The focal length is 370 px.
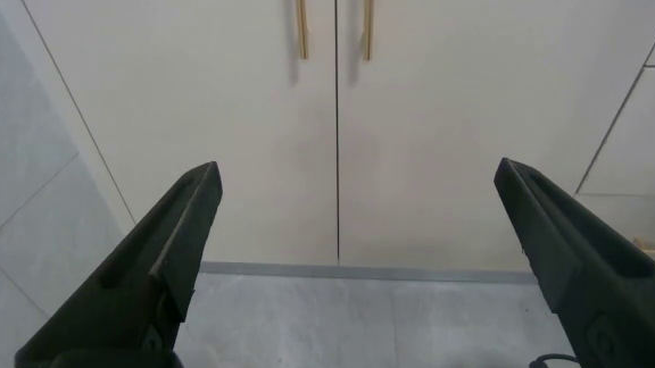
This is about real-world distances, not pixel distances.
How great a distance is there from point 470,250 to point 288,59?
0.55m

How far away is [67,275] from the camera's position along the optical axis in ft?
2.06

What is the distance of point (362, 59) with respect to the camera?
0.52 meters

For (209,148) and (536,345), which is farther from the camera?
(536,345)

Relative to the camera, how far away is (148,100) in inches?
22.92

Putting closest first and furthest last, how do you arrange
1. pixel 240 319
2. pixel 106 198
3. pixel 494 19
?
1. pixel 494 19
2. pixel 106 198
3. pixel 240 319

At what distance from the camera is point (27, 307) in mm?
556

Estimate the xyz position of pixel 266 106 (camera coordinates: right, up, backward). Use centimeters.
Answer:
(-9.5, 12.0, -57.7)

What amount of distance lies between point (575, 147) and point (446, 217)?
9.80 inches

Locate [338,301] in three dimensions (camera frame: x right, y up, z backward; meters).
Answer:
(0.024, -0.274, -0.856)

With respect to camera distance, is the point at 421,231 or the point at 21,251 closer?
the point at 21,251

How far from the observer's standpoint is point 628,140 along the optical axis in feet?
1.93

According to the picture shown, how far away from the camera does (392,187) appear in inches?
26.64

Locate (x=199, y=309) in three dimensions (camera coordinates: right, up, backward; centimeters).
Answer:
(-29.7, -29.1, -85.3)

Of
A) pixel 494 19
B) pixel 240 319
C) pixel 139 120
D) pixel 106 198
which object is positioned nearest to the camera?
pixel 494 19

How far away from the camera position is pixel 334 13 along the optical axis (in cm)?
48.2

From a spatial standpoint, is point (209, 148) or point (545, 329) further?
point (545, 329)

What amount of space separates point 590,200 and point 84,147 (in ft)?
2.98

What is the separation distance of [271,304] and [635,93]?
78.6 cm

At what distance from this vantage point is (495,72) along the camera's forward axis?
1.722 feet

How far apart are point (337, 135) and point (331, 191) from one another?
0.12 m

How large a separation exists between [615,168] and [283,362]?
0.72 meters

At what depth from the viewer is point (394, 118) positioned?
583 millimetres
